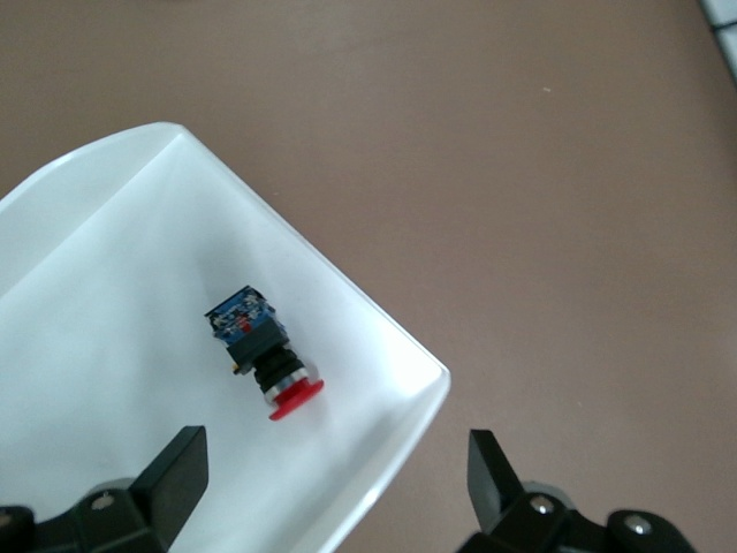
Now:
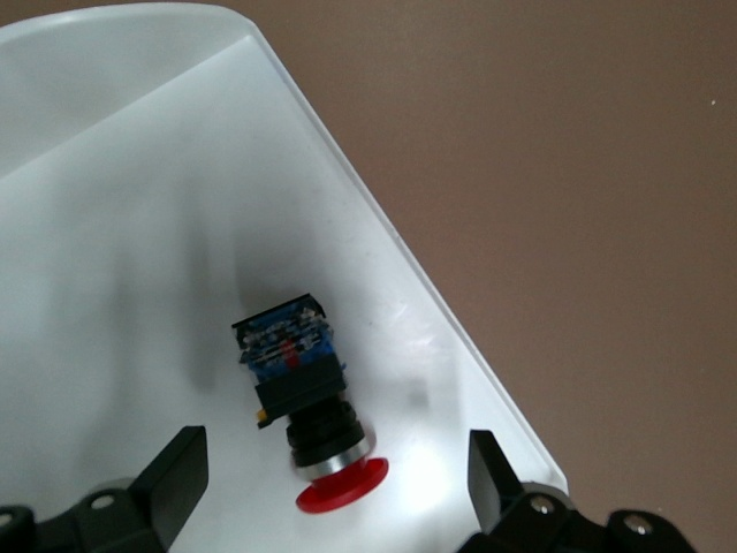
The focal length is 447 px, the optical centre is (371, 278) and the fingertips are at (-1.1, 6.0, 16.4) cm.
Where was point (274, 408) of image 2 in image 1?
[241, 359]
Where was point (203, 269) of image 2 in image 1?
[180, 287]
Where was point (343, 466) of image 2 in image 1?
[291, 384]
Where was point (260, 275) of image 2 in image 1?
[220, 283]
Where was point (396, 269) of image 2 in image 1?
[308, 260]
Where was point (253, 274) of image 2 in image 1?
[215, 283]
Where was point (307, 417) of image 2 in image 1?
[263, 360]
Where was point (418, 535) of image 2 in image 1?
[355, 423]
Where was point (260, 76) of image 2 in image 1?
[193, 158]
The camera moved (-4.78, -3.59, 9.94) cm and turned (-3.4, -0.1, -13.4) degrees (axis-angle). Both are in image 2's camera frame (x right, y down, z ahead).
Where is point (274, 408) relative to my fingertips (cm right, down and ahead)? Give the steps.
Match in image 1: (241, 359)
Lens distortion: small
Without the rotation = (241, 359) rotated by (3.4, 0.1, 13.4) degrees = (231, 300)
Shift in y = 300 - 408 = -108 px
Pixels from centre = 300 - 278 = 22 px
Depth = (focal length * move down - pixels from centre * move ahead) / shift = (447 * (-3.59) - 22 * 9.94) / (-108) = (-1604.73 - 218.68) / (-108) = -1823.41 / (-108) = 16.9 cm
Right of the camera = (x - centre x) * depth / focal length = (274 - 371) * 16.9 / 447 = -3.7 cm
Down from the camera = (y - centre y) * depth / focal length = (408 - 278) * 16.9 / 447 = 4.9 cm
Offset = (right, down, depth) - fingertips = (-3.7, 4.9, 16.9) - (-1.1, 6.0, 16.4) = (-2.6, -1.1, 0.5) cm
Between the fingers? maybe
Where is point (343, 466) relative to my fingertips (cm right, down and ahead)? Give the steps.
Match in image 1: (291, 384)
Lens distortion: small
Without the rotation = (291, 384) rotated by (3.4, 0.1, 13.4) degrees = (274, 336)
Shift in y = 336 - 466 = -130 px
Pixels from centre = 336 - 278 = 58 px
Depth = (focal length * move down - pixels from centre * move ahead) / shift = (447 * (-3.59) - 58 * 9.94) / (-130) = (-1604.73 - 576.52) / (-130) = -2181.25 / (-130) = 16.8 cm
Right of the camera = (x - centre x) * depth / focal length = (343 - 371) * 16.8 / 447 = -1.1 cm
Down from the camera = (y - centre y) * depth / focal length = (466 - 278) * 16.8 / 447 = 7.1 cm
Offset = (right, down, depth) - fingertips = (-1.1, 7.1, 16.8) - (-1.1, 6.0, 16.4) = (0.0, 1.1, 0.4) cm
Between the fingers? maybe
